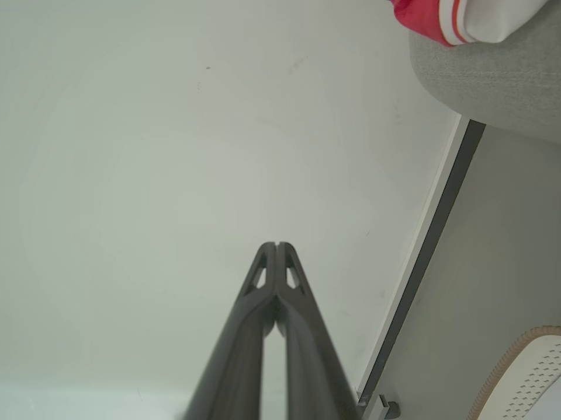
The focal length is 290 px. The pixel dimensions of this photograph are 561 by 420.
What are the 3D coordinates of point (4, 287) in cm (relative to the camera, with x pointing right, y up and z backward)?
(-72.5, -20.1, -69.9)

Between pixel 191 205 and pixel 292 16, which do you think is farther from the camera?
pixel 191 205

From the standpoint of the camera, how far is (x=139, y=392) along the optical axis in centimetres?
92.1

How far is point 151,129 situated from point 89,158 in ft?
0.490

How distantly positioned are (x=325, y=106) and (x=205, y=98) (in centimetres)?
23.7

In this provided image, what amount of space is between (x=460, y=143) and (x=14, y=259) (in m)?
1.081

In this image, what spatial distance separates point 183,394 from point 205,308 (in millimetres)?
422

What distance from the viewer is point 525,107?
215 millimetres

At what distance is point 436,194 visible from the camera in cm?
67.4

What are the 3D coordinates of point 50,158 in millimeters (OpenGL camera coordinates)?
(-478, 106, -583)

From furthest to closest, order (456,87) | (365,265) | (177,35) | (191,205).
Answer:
(365,265)
(191,205)
(177,35)
(456,87)

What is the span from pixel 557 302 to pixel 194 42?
0.762 metres

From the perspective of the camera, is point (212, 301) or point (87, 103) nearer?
point (87, 103)

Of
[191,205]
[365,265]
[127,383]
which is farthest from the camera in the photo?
[127,383]

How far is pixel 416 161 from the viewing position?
648 mm

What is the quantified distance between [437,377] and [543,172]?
536mm

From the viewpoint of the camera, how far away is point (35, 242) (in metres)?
0.656

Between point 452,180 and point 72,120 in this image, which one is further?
point 452,180

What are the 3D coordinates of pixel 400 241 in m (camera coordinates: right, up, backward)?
(0.310, -0.082, -0.734)

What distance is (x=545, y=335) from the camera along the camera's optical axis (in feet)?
1.055

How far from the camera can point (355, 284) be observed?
0.786 metres

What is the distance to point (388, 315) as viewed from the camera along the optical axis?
83.4 cm

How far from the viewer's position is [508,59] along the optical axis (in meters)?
0.201
